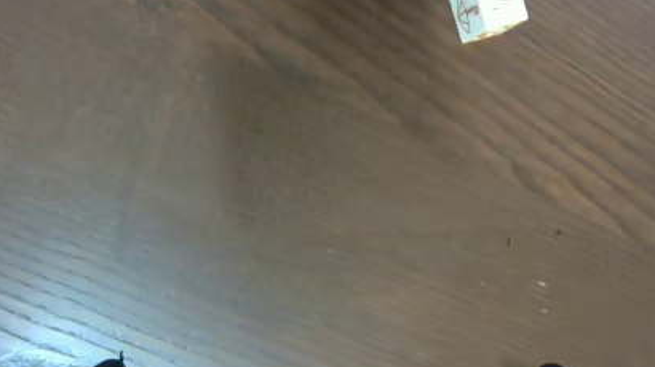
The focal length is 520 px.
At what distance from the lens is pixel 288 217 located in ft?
0.954

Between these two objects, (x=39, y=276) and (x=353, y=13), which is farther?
(x=353, y=13)

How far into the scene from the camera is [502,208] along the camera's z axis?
32.7 centimetres

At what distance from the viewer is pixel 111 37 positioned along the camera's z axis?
271 millimetres

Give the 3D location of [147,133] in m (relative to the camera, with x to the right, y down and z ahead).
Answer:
(-0.094, -0.026, 0.273)

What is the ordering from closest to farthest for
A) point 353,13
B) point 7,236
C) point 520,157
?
point 7,236 → point 353,13 → point 520,157

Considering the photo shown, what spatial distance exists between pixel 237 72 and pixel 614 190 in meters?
0.261

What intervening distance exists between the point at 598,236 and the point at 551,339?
0.076 metres

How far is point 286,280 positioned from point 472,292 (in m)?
0.117

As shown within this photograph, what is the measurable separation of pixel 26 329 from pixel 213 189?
0.378 feet

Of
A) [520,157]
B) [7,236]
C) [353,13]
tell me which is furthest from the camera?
[520,157]

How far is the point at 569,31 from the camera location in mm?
345

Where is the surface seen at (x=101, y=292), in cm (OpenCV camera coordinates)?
(-11.6, 5.6, 26.4)

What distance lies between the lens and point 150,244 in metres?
0.271

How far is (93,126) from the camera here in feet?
0.875

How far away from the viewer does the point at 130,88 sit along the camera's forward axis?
0.893 ft

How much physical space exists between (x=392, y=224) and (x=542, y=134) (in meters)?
0.119

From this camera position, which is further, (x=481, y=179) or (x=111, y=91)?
(x=481, y=179)

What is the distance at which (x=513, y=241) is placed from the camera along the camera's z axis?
32.8cm

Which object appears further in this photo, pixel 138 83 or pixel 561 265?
pixel 561 265

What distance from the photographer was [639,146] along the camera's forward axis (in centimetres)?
35.7

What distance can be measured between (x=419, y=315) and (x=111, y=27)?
23.4 centimetres

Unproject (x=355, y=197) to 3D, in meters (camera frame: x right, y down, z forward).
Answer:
(0.016, 0.008, 0.301)
